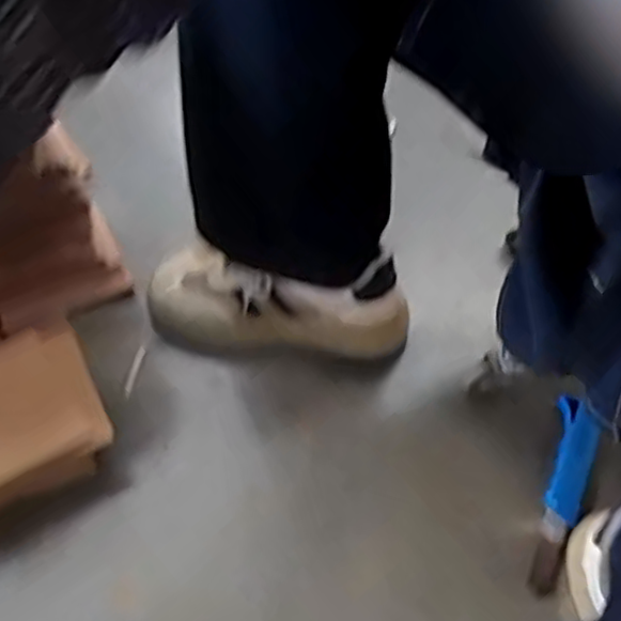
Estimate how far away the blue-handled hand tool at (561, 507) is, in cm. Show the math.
Opposite edges: (577, 398), (545, 596)
Actual size across the view ≈ 17.4 cm
Size in pixels = √((577 - 545)² + (596 - 398)²) = 201 px
Focal length ≈ 740 px
Depth = focal length · actual size / size in pixels = 740 · 17.4 / 201 = 64.1 cm
